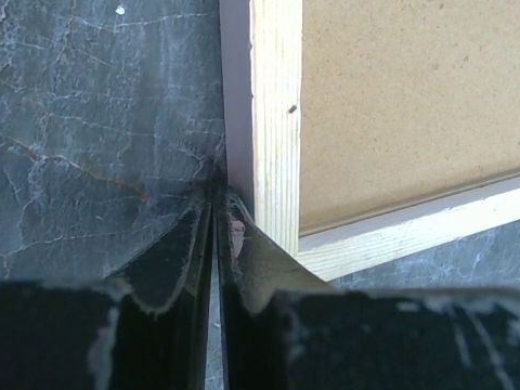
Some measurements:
the brown cardboard at pixel (486,14) forward separation from fingertips along the approach axis (cm)	6
the brown cardboard at pixel (486,14) offset from gripper (L/R) (cm)	10 to the right
